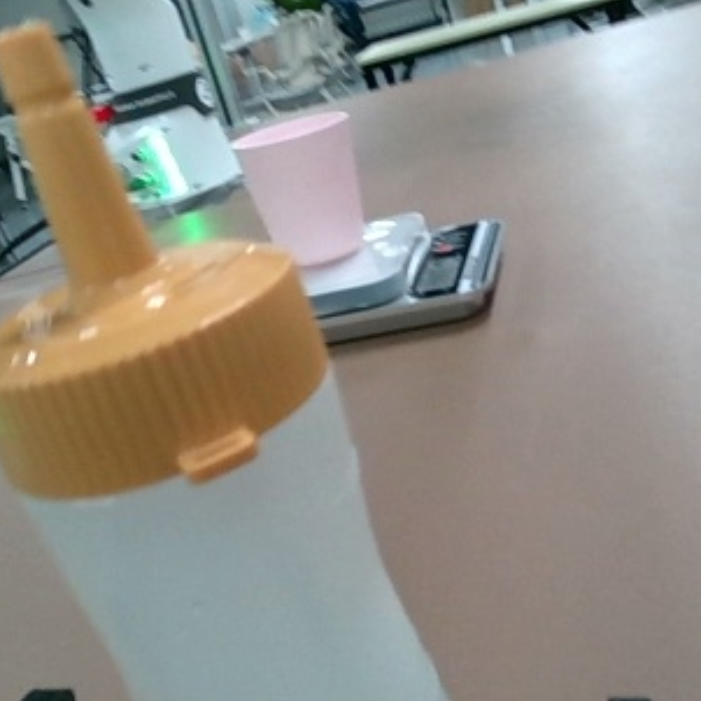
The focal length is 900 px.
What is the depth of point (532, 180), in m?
0.785
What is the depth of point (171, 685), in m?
0.134
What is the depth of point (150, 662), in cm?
13.3
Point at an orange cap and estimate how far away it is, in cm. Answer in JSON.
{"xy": [147, 371], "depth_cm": 11.3}
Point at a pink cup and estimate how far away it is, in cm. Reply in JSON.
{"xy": [301, 159], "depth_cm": 54.4}
